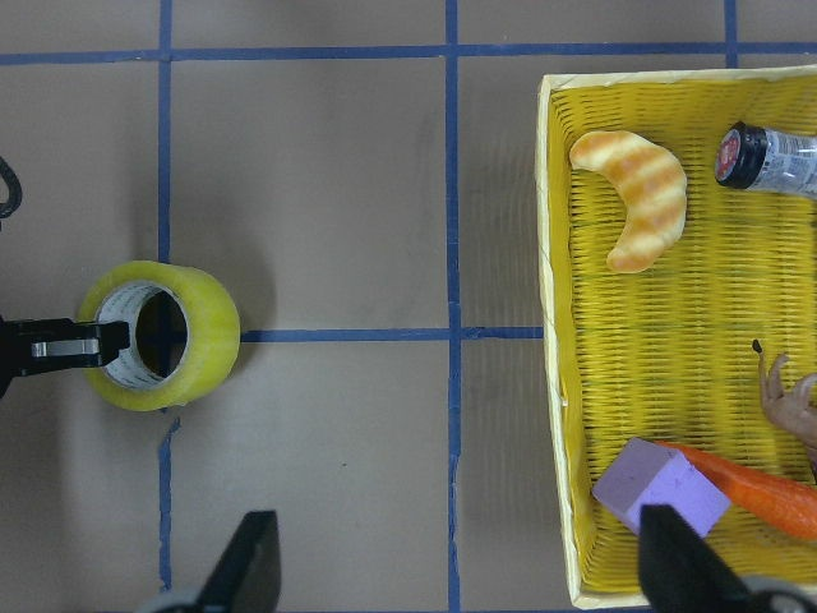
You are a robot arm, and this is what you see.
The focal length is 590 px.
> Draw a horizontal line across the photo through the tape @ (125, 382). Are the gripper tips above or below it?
below
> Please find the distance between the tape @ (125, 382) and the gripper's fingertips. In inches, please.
~14.8 inches
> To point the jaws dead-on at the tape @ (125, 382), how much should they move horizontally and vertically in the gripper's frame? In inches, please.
left 9.2 inches and down 1.2 inches
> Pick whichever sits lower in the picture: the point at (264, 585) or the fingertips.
the point at (264, 585)
